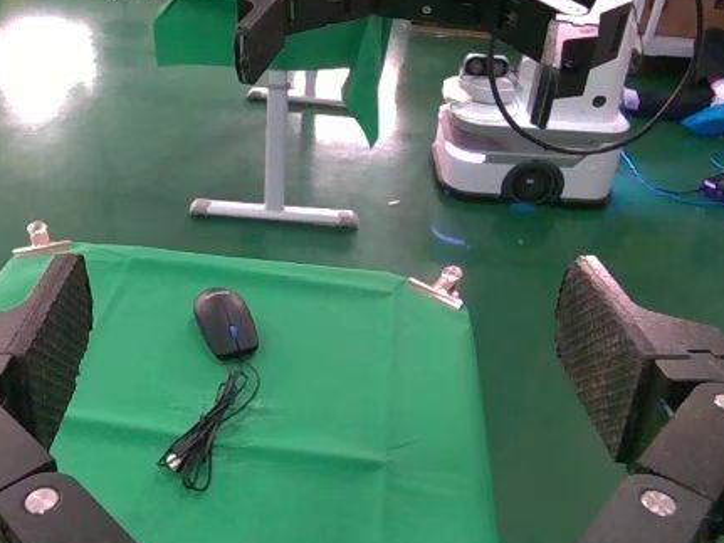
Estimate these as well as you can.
Depth-wise, of the black mouse at (227, 323) and point (496, 394), the nearer is the black mouse at (227, 323).
